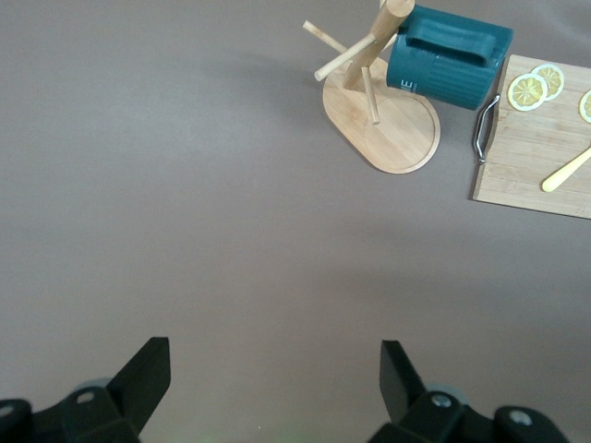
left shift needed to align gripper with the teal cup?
Nope

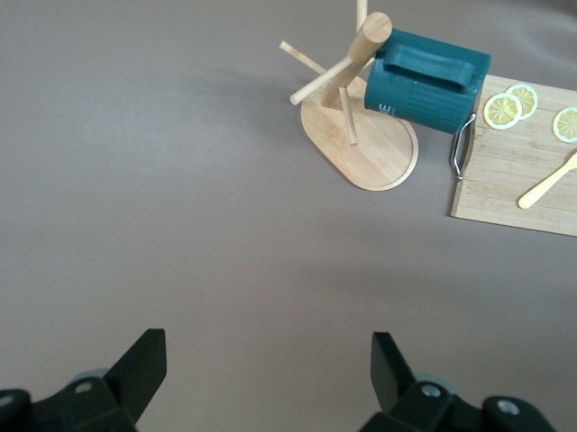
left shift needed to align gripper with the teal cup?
Nope

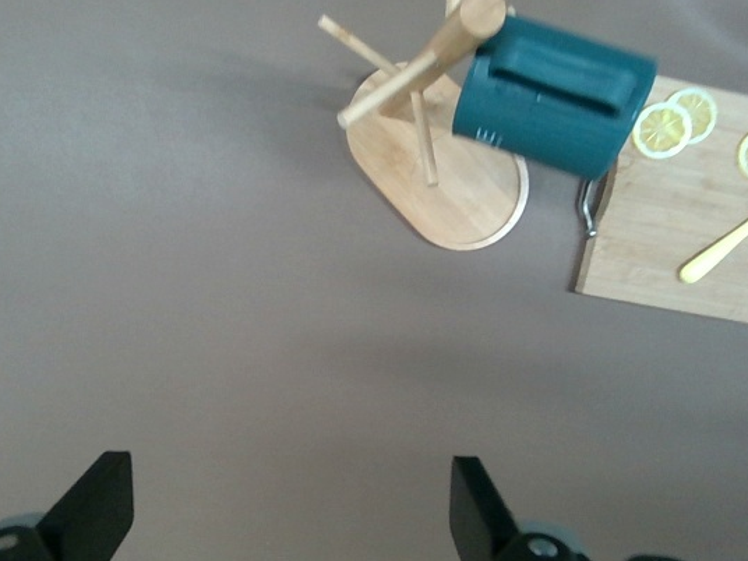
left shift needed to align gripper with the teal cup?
Nope

